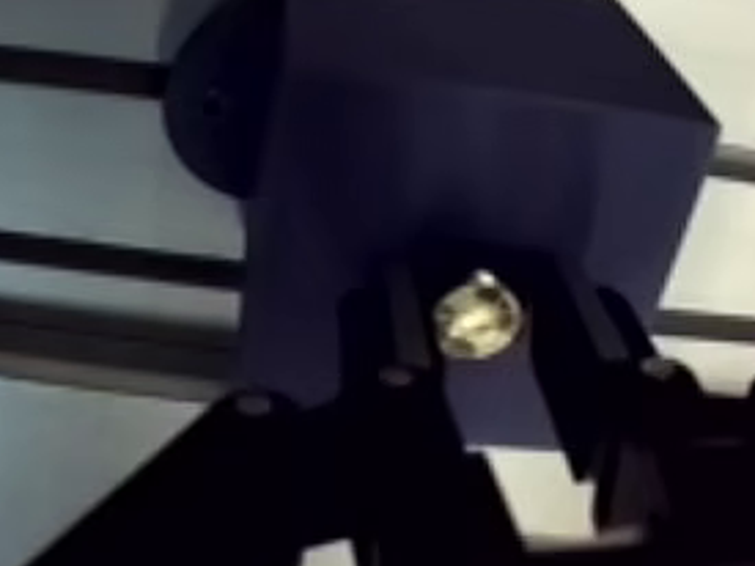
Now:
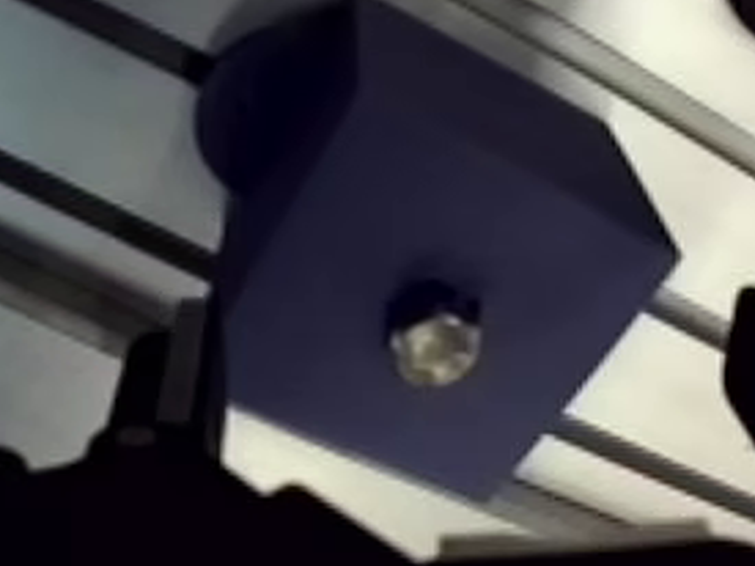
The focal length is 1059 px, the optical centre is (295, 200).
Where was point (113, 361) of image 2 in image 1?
[207, 406]
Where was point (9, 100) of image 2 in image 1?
[8, 180]
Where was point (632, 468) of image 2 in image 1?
out of view
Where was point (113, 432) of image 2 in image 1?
on the gripper
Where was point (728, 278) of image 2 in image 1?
out of view
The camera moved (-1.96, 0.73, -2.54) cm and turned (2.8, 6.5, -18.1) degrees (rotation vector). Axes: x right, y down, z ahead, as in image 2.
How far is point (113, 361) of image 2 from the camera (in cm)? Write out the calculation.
Same point in image 1: (207, 406)
Lens distortion: small
Without the rotation = (207, 406) rotated by (-2.8, -6.5, 18.1) degrees = (15, 406)
Shift in x = 15 - 113 = -98 px
Pixels from centre = 15 - 295 = -280 px
Depth = (focal length * move right - pixels from centre * move ahead) / shift = (1059 * (-1.96) - (-280) * (-2.54)) / (-98) = (-2075.64 - 711.2) / (-98) = -2786.84 / (-98) = 28.4 cm
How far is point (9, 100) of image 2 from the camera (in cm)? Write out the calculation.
Same point in image 1: (8, 180)
Lens distortion: too large to triangulate
Depth by eye: about 26.7 cm
